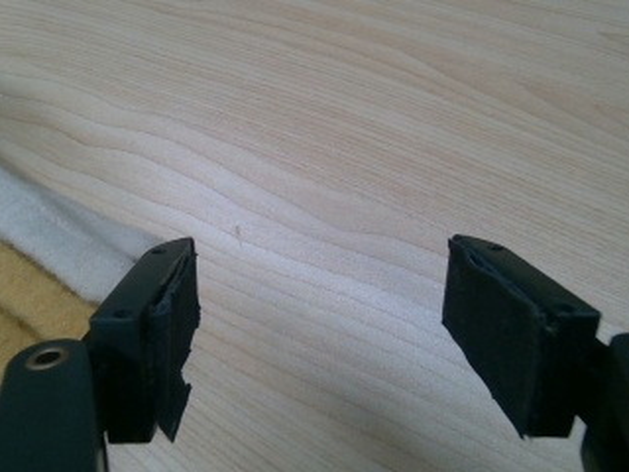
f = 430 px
The spot at pixel (606, 42) is at a depth of 23 cm.
The z-distance from the camera to the spot at pixel (415, 272) is 16 cm.
The spot at pixel (417, 36) appears at a camera distance of 23 cm.
Between the spot at pixel (154, 235) and the spot at pixel (376, 396), the nearer to the camera turns out to be the spot at pixel (376, 396).
The distance from the camera to the spot at pixel (506, 30) is 24 cm.
Measured in 3D, the distance from the spot at pixel (154, 235) to the spot at pixel (376, 396) is 10 cm.
The spot at pixel (128, 376) is at a depth of 6 cm.
